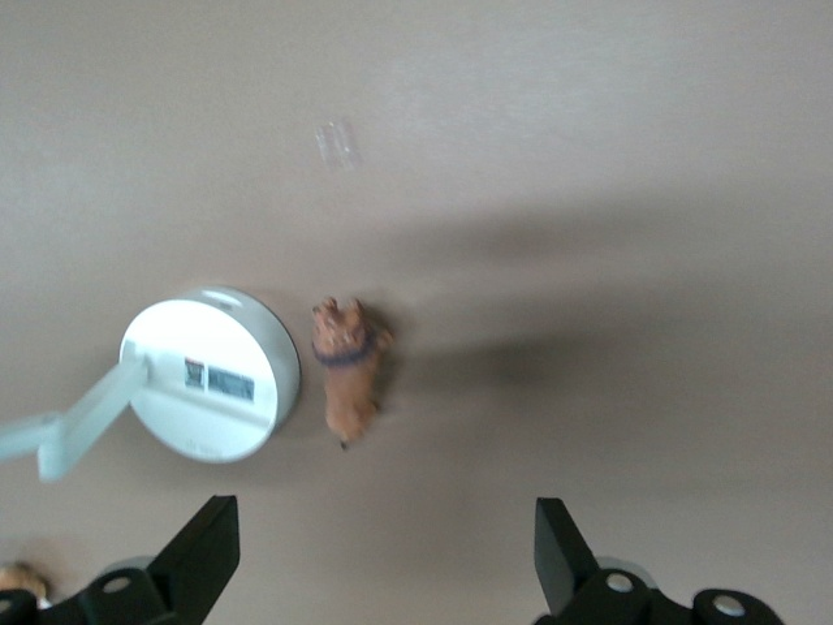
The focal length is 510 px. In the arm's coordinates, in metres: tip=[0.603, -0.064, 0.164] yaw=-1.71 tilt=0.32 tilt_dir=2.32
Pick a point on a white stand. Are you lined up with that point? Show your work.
White stand: at (214, 378)
Spot straight below the gripper: (457, 327)
Error right in the picture ≈ -0.164 m
Error up in the picture ≈ -0.035 m
Picture right, in the arm's axes = (cos(yaw), sin(yaw)) = (cos(-1.71), sin(-1.71)) = (-0.139, -0.990)
Picture up, in the arm's axes = (-sin(yaw), cos(yaw)) = (0.990, -0.139)
Move = error right × picture right + error up × picture up = -0.164 × (-0.139, -0.990) + (-0.035) × (0.990, -0.139) = (-0.012, 0.167) m
Goal = tip + move = (0.603, -0.064) + (-0.012, 0.167) = (0.591, 0.103) m
Length of the move = √((-0.012)² + 0.167²) = 0.167 m
Lined up (within 0.02 m)? 0.167 ≥ 0.02, so no
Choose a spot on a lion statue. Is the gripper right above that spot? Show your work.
Lion statue: at (349, 367)
Spot straight below the gripper: (457, 327)
Error right in the picture ≈ -0.054 m
Error up in the picture ≈ -0.005 m
Picture right, in the arm's axes = (cos(yaw), sin(yaw)) = (cos(-1.71), sin(-1.71)) = (-0.139, -0.990)
Picture up, in the arm's axes = (-sin(yaw), cos(yaw)) = (0.990, -0.139)
Move = error right × picture right + error up × picture up = -0.054 × (-0.139, -0.990) + (-0.005) × (0.990, -0.139) = (0.003, 0.054) m
Goal = tip + move = (0.603, -0.064) + (0.003, 0.054) = (0.606, -0.010) m
Length of the move = √(0.003² + 0.054²) = 0.054 m
Lined up (within 0.02 m)? 0.054 ≥ 0.02, so no
